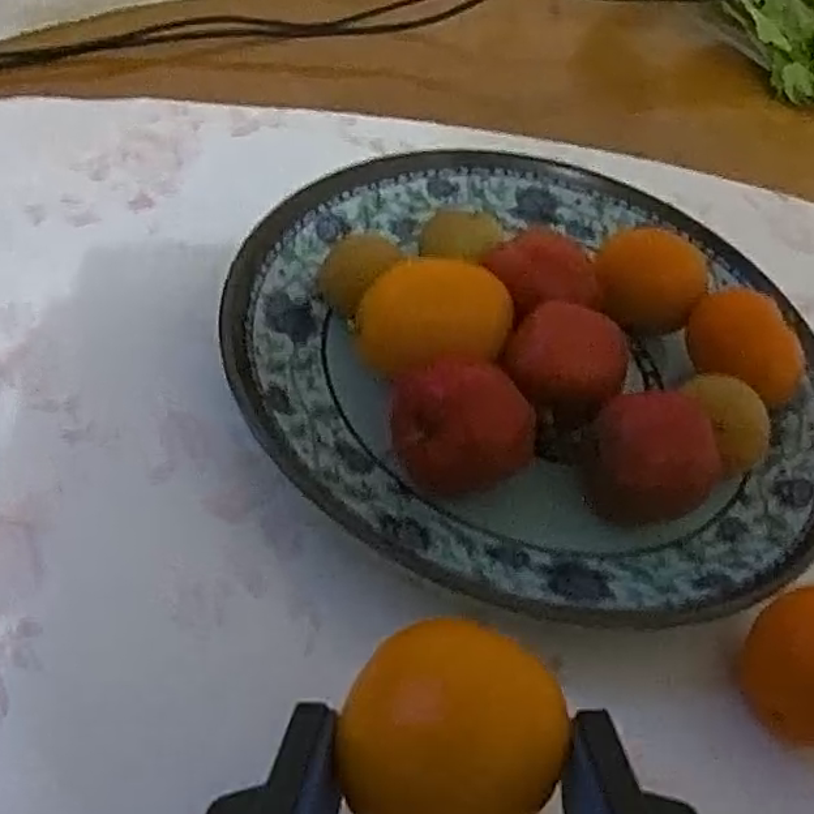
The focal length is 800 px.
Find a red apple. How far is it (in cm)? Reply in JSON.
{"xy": [459, 418], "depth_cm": 16.7}
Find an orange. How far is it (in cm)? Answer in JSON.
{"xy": [452, 736], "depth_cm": 10.4}
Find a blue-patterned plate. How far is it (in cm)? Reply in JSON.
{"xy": [525, 547], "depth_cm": 18.1}
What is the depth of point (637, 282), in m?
0.216
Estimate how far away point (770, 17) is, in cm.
42.1
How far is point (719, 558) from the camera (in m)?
0.185
